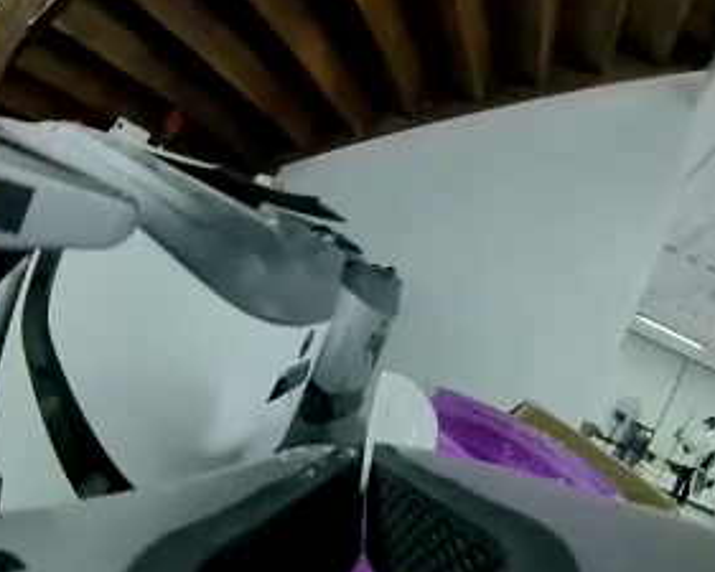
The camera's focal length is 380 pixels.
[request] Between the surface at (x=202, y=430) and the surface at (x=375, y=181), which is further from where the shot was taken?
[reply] the surface at (x=375, y=181)
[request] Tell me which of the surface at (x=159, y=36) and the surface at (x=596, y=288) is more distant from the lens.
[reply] the surface at (x=596, y=288)
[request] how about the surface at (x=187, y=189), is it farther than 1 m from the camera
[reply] no
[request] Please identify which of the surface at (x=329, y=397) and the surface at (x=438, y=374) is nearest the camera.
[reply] the surface at (x=329, y=397)
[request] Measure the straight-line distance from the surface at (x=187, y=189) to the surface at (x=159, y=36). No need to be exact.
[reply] 1.11 m
